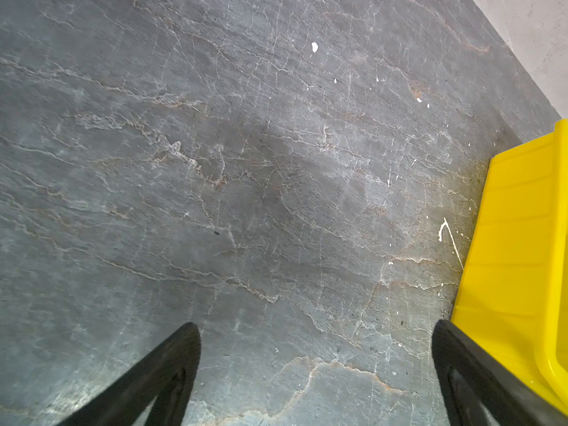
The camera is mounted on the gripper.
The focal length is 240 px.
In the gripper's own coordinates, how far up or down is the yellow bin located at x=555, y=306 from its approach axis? down 4.1 cm
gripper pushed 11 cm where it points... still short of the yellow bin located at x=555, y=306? no
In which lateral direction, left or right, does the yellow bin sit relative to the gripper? right
